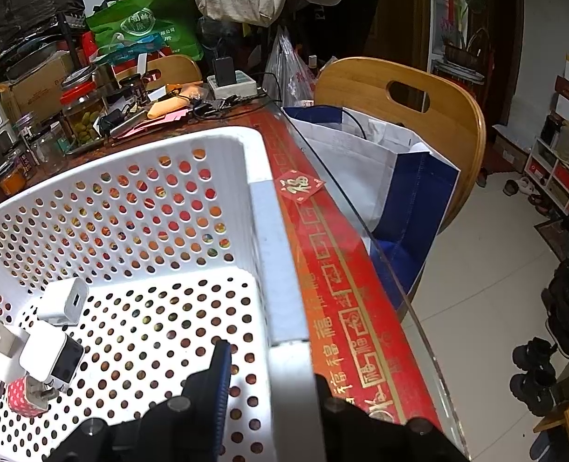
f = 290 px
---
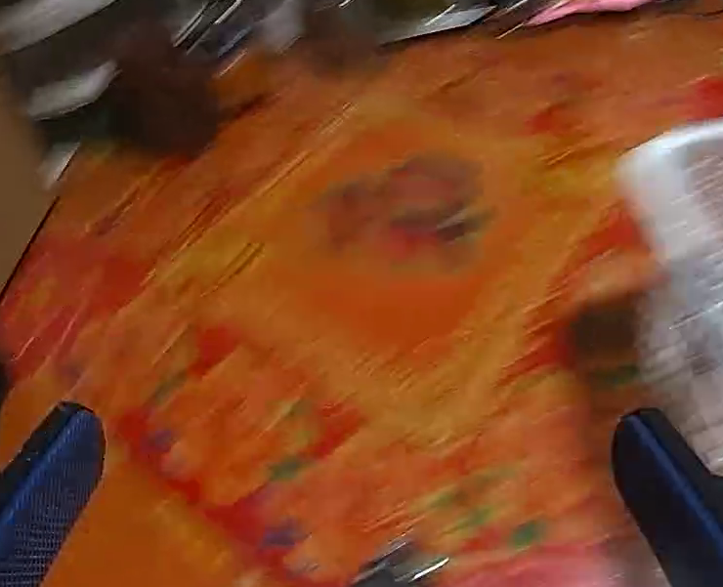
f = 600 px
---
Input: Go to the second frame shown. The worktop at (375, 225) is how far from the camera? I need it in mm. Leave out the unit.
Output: 422
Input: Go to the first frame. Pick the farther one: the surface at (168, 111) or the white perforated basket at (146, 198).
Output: surface at (168, 111)
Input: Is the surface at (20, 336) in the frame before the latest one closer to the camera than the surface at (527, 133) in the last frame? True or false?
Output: true
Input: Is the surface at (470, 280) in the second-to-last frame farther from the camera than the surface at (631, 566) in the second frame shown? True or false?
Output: true
